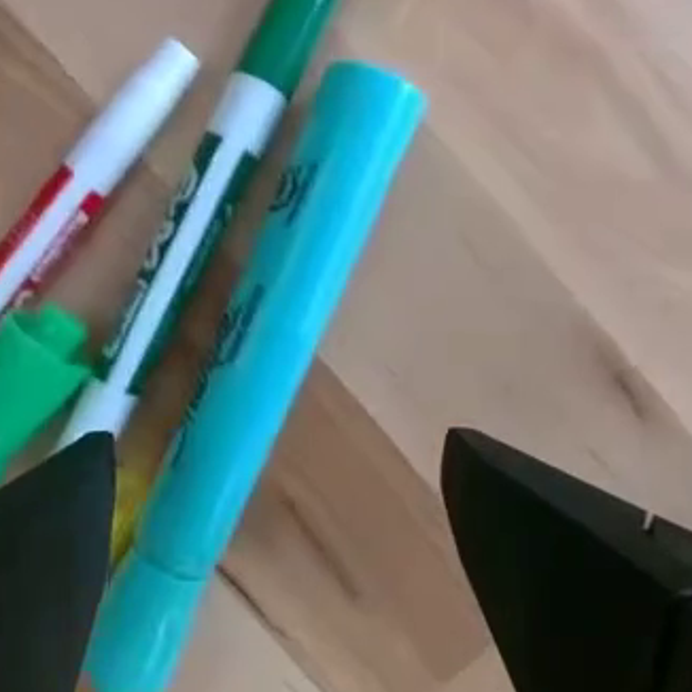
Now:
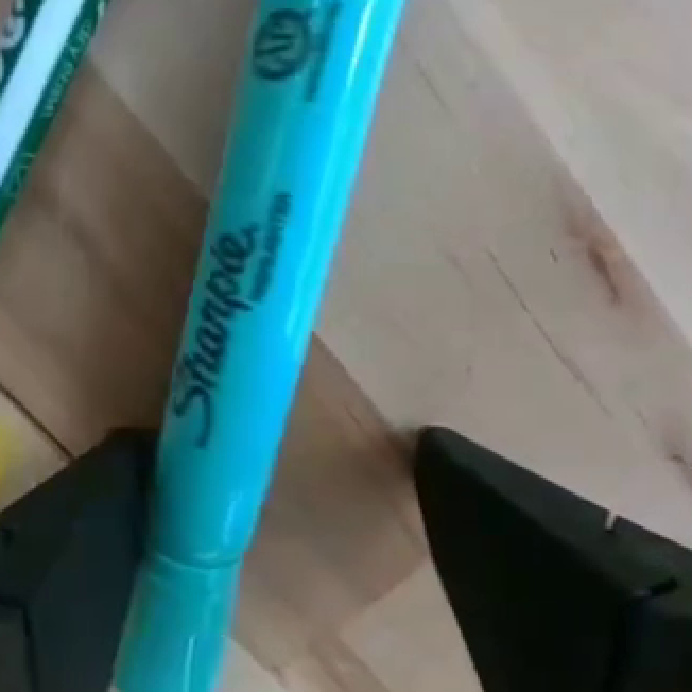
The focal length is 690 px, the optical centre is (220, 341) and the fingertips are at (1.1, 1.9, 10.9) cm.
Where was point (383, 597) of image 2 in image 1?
[461, 671]
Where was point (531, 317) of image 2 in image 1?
[573, 430]
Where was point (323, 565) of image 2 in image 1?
[411, 645]
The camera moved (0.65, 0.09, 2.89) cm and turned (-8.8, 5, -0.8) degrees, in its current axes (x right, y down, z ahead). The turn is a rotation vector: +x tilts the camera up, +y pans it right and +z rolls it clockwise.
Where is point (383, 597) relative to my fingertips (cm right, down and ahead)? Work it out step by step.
Match in image 1: (461, 671)
Lens distortion: small
Without the rotation = (461, 671) rotated by (8.8, -5, 0.8) degrees = (380, 545)
Disparity in y = 545 - 597 = -52 px
Pixels from centre = 545 - 341 = 204 px
Depth = (focal length · move down - pixels from centre · move ahead) / disparity = (690 · 0.09 - 204 · 2.89) / (-52) = (62.1 - 589.56) / (-52) = -527.46 / (-52) = 10.1 cm
Right of the camera = (x - centre x) · depth / focal length = (383 - 220) · 10.1 / 690 = 2.4 cm
Down from the camera = (y - centre y) · depth / focal length = (597 - 341) · 10.1 / 690 = 3.7 cm
From the fingertips = (right, down, depth) - fingertips = (2.4, 3.7, 10.1) - (1.1, 1.9, 10.9) = (1.3, 1.8, -0.8) cm
Would the fingertips close on that exact spot? maybe
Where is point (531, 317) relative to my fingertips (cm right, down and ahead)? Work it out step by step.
Match in image 1: (573, 430)
Lens distortion: small
Without the rotation = (573, 430) rotated by (8.8, -5, 0.8) degrees = (497, 326)
Disparity in x = 497 - 531 = -34 px
Pixels from centre = 497 - 220 = 277 px
Depth = (focal length · move right - pixels from centre · move ahead) / disparity = (690 · 0.65 - 277 · 2.89) / (-34) = (448.5 - 800.53) / (-34) = -352.03 / (-34) = 10.4 cm
Right of the camera = (x - centre x) · depth / focal length = (531 - 220) · 10.4 / 690 = 4.7 cm
Down from the camera = (y - centre y) · depth / focal length = (317 - 341) · 10.4 / 690 = -0.4 cm
From the fingertips = (right, down, depth) - fingertips = (4.7, -0.4, 10.4) - (1.1, 1.9, 10.9) = (3.6, -2.3, -0.5) cm
Would the fingertips close on that exact spot? no
